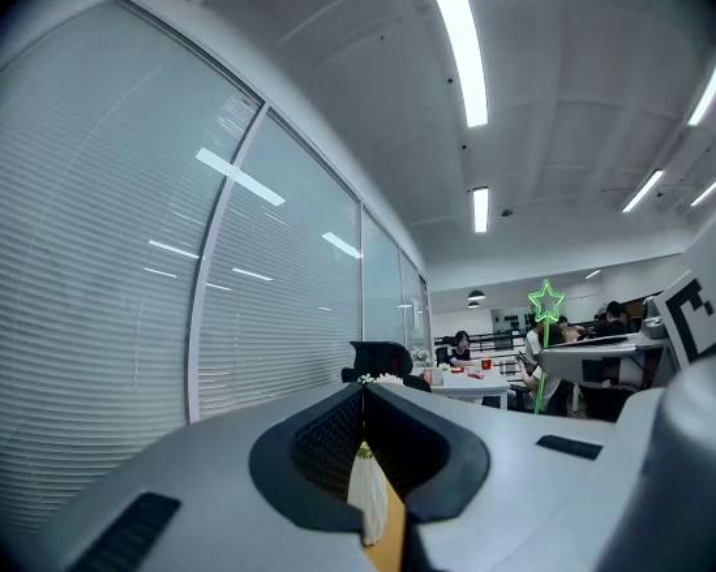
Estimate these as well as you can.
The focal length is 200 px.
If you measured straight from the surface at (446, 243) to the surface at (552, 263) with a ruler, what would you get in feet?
I get 8.7 ft.

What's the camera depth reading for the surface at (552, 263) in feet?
Approximately 11.1 ft.

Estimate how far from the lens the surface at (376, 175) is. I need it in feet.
Maybe 7.8 ft.

